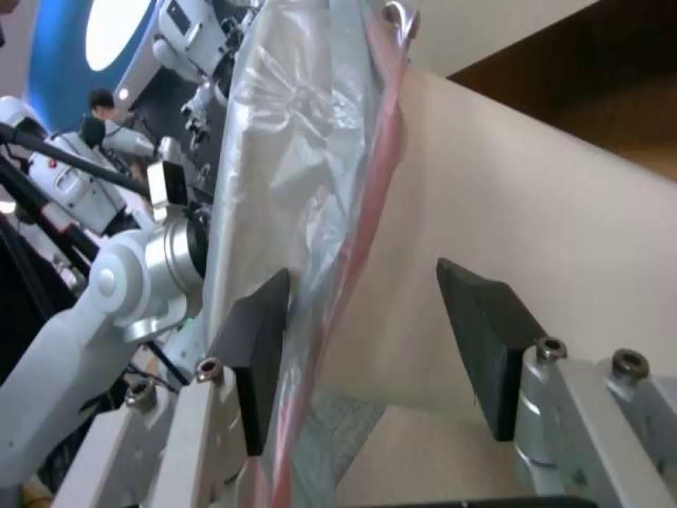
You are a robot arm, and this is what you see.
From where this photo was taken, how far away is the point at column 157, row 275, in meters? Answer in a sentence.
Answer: The camera sees the point at column 157, row 275 at a depth of 0.366 meters.
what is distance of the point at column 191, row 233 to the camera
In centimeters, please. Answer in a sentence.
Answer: The estimated depth of the point at column 191, row 233 from the camera is 37.2 centimeters.
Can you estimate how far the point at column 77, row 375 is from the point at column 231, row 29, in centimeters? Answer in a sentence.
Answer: The estimated distance from the point at column 77, row 375 to the point at column 231, row 29 is 165.3 centimeters.
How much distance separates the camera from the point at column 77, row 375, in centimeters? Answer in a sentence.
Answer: The point at column 77, row 375 is at a depth of 37.4 centimeters.
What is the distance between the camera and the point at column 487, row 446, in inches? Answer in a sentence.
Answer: Measured from the camera, the point at column 487, row 446 is 17.9 inches away.
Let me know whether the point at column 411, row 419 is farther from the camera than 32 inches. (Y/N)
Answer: N
